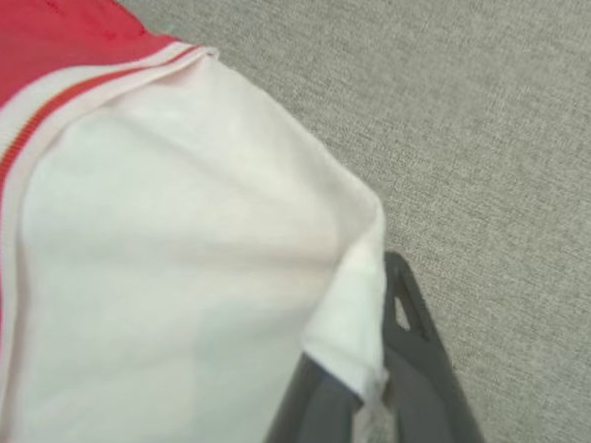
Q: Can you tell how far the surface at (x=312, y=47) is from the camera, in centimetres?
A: 17.7
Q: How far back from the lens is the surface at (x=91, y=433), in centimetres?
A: 13.8
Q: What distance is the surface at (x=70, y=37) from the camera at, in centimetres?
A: 16.4
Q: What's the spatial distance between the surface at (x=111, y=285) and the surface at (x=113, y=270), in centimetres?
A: 0.4
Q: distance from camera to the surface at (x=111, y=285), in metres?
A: 0.141
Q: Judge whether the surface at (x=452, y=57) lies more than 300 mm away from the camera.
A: No.
